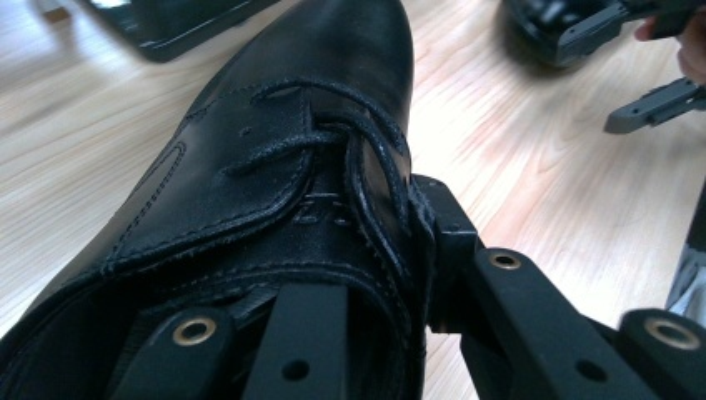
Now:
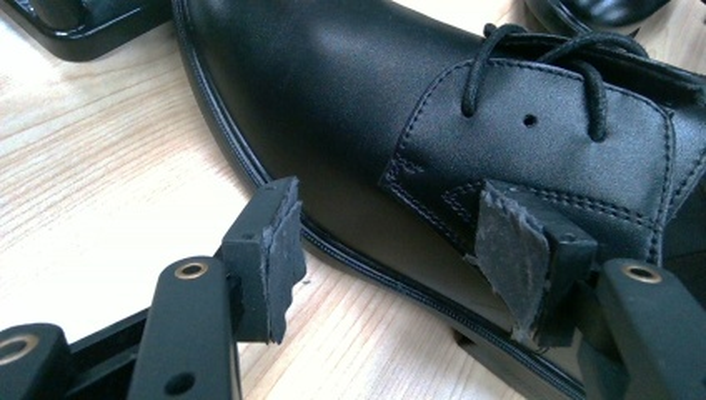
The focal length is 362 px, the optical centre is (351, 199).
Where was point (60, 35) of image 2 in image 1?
[145, 46]
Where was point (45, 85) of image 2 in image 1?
[136, 80]
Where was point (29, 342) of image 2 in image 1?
on the gripper
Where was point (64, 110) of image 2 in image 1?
[148, 98]
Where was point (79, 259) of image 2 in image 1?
hidden
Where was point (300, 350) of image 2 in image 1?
hidden
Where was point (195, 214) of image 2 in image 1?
hidden
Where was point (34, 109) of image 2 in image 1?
[128, 96]
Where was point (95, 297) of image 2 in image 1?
hidden
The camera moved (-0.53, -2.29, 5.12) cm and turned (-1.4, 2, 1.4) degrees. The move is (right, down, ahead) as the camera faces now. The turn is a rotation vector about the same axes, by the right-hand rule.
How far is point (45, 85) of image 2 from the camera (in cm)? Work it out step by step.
Match in image 1: (136, 80)
Lens distortion: small
With the camera's turn undone = (136, 80) rotated by (1.4, -2, -1.4) degrees = (114, 73)
Parallax in x = 114 - 45 = 69 px
Pixels from centre = 114 - 351 = -237 px
Depth = (focal length * move right - pixels from centre * move ahead) / parallax = (362 * (-0.53) - (-237) * 5.12) / 69 = (-191.86 - (-1213.44)) / 69 = 1021.58 / 69 = 14.8 cm
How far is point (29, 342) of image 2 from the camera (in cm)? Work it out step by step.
Match in image 1: it moves with the camera, so can't triangulate
Estimated depth ~ 5.3 cm
